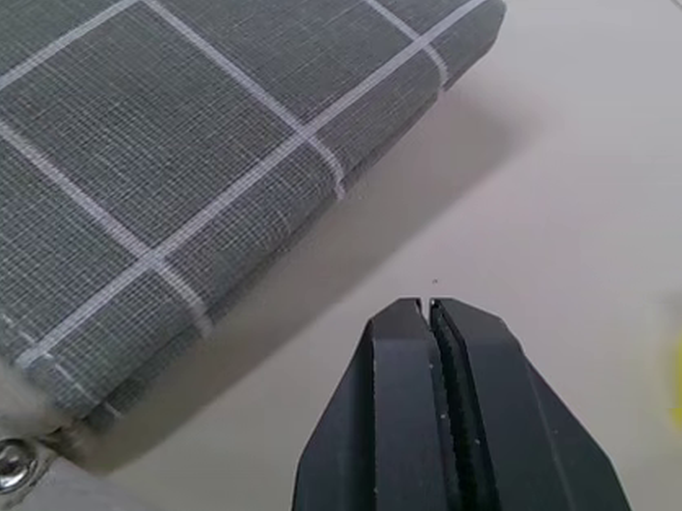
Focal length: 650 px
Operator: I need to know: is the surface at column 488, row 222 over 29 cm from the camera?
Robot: No
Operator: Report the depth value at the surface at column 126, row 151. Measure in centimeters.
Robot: 10.8
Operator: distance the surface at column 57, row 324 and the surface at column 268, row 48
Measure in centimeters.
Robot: 6.6
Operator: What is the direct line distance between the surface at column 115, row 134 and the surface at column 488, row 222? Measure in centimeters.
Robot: 8.4
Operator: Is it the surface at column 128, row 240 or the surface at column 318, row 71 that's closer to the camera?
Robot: surface at column 128, row 240
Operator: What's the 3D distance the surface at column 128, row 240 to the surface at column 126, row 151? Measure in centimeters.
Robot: 1.8
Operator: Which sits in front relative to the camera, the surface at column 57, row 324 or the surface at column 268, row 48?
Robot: surface at column 57, row 324
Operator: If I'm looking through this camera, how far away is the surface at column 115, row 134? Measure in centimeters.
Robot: 10.9
